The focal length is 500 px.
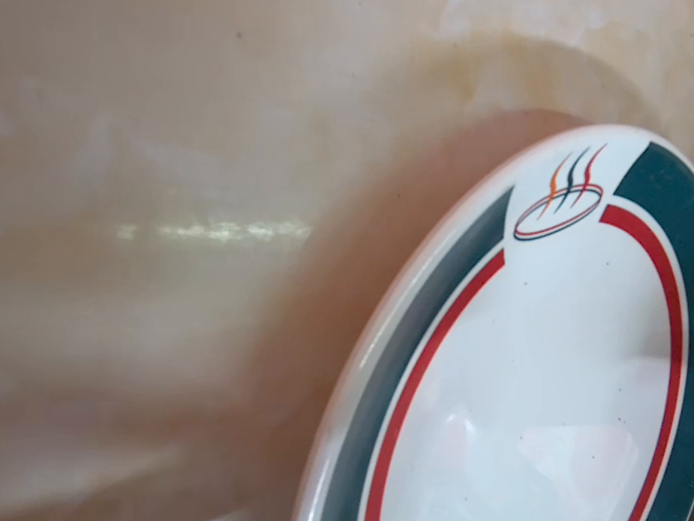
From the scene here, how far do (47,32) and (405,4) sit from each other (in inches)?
2.47

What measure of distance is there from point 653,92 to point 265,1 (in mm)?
130

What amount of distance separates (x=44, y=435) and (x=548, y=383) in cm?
11.7

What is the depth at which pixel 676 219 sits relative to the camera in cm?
14.1

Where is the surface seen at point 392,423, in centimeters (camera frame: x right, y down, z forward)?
(1.1, 3.3, 11.0)

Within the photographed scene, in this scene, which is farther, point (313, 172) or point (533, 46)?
point (533, 46)

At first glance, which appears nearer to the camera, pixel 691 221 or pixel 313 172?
pixel 313 172

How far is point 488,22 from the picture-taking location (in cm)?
11.7

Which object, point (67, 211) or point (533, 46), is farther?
point (533, 46)

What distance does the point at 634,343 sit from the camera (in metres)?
0.155

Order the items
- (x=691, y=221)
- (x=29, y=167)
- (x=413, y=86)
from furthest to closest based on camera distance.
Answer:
(x=691, y=221) → (x=413, y=86) → (x=29, y=167)

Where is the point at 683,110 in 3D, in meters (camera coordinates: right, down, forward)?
(0.122, -0.051, 0.162)

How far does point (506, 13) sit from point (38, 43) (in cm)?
9.4

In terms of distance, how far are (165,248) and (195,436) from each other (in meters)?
0.034

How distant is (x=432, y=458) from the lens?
0.124 metres

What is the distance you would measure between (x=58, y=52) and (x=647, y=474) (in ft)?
0.674

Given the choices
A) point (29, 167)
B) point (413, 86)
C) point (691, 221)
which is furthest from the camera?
point (691, 221)

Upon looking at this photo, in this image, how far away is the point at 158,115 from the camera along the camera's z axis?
91 mm

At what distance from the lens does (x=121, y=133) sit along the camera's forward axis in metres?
0.089

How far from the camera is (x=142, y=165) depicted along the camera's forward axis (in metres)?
0.092

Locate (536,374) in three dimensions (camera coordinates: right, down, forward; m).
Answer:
(0.055, 0.031, 0.137)

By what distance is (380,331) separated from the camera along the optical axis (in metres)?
0.094

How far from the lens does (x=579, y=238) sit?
0.129 meters
